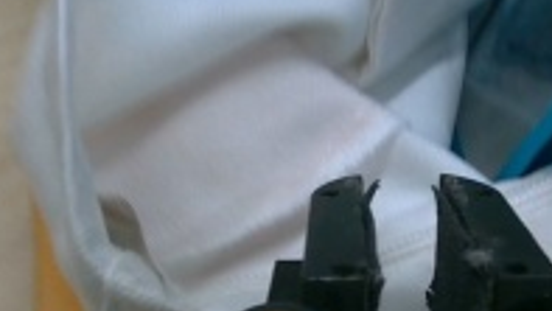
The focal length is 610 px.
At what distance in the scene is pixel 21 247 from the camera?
0.504ft

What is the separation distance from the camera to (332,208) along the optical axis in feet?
0.30

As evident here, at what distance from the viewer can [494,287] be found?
0.07 m

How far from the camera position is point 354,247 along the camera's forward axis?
79 mm

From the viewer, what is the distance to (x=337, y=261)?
0.08 m

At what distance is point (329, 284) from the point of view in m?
0.07

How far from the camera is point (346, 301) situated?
73mm
